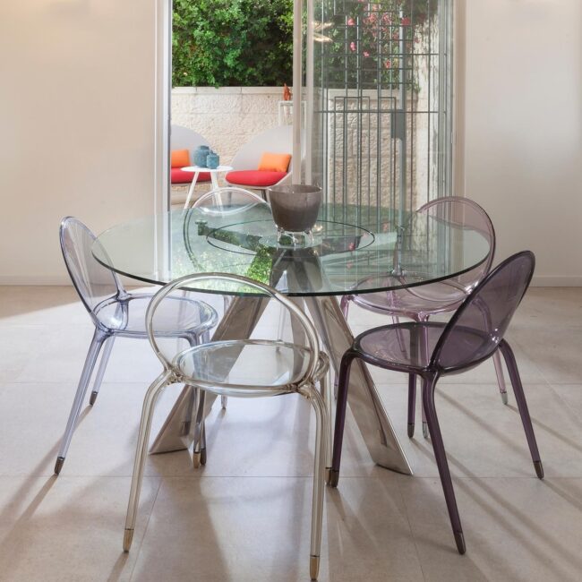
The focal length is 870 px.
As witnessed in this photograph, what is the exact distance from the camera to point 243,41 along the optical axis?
8789 millimetres

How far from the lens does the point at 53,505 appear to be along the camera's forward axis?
2426 mm

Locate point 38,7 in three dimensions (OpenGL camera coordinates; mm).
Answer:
(-1336, 1497, -4582)

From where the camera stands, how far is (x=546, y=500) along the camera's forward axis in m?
2.47

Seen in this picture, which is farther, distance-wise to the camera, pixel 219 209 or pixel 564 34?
pixel 564 34

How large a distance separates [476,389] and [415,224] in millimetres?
697

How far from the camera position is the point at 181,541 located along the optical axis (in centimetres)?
225

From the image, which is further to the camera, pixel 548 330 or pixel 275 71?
pixel 275 71

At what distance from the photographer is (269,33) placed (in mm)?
8812

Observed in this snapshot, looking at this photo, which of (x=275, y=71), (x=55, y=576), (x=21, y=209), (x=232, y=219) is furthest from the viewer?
(x=275, y=71)

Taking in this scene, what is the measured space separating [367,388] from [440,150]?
2.39 metres

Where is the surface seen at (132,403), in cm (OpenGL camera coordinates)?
(-58, -41, -318)

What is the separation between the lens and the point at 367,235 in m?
2.90

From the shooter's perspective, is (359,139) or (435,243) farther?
(359,139)

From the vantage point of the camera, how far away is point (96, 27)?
4.61 metres

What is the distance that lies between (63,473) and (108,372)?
0.91 m

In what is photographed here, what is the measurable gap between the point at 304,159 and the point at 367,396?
228 centimetres

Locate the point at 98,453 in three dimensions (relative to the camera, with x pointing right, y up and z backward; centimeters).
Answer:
(-61, -52, -276)

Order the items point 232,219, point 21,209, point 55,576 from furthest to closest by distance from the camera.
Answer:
point 21,209, point 232,219, point 55,576

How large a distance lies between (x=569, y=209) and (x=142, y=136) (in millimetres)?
2387

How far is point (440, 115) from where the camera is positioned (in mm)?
4703

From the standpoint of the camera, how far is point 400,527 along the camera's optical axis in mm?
2326

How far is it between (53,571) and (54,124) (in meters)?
3.12
